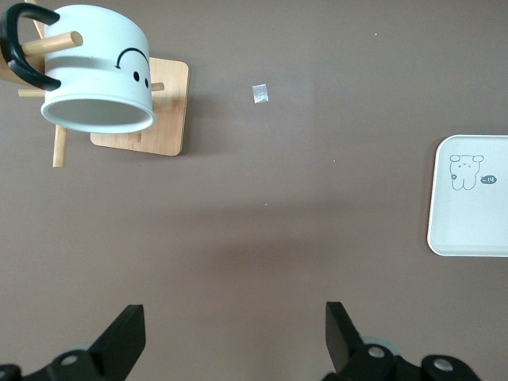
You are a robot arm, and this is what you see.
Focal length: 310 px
Of the two upright gridlines in a rule-of-thirds overlay, which one, left or right, is more distant from the wooden block located at (161, 139)? -> right
To push the cup located at (96, 82) aside, should the gripper travel along the right or left part of the frame? -> left
